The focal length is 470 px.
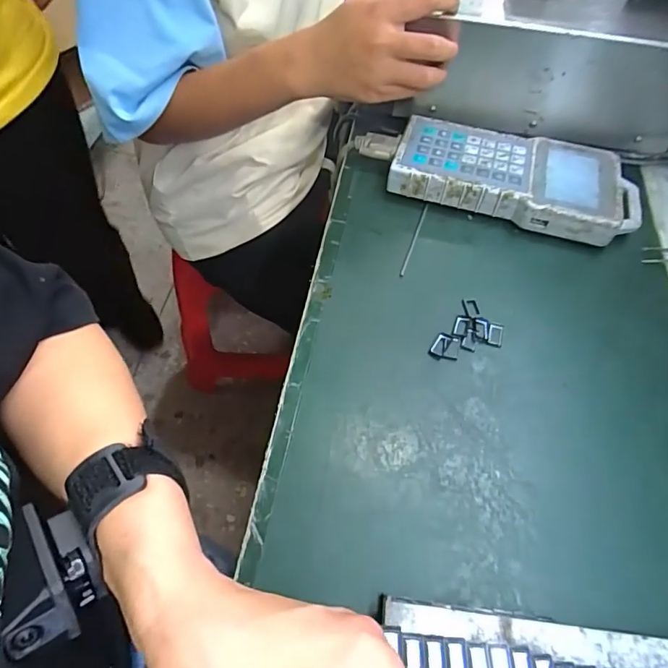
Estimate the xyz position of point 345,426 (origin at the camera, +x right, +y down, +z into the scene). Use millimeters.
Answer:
(8, 65, 334)

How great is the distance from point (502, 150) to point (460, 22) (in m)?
0.116

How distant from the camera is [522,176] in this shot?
17.10 inches

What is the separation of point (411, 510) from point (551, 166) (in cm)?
33.6

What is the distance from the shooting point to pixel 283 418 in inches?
13.14

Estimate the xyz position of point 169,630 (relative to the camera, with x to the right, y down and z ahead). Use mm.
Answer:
(-62, 111, 177)

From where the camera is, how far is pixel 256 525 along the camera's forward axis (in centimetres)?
29.5

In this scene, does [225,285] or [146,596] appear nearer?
[146,596]

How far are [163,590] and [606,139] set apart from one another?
535 millimetres

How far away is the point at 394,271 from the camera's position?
40.9 centimetres

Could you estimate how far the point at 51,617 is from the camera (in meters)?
0.205

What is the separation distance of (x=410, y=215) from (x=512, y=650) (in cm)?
34.0

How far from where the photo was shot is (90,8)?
1.456 ft

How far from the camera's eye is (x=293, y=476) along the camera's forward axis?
314mm

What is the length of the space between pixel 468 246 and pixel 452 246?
15 mm

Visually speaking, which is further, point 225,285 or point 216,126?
point 225,285

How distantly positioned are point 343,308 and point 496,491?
17.8 centimetres

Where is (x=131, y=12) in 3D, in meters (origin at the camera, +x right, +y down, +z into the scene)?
(-0.193, -0.306, 0.451)

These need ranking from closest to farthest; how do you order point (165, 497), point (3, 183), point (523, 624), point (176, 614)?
point (176, 614) → point (165, 497) → point (523, 624) → point (3, 183)

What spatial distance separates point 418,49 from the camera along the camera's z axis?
400 mm

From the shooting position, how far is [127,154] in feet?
4.939

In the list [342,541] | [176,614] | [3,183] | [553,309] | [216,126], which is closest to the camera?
[176,614]

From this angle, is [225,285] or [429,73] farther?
[225,285]
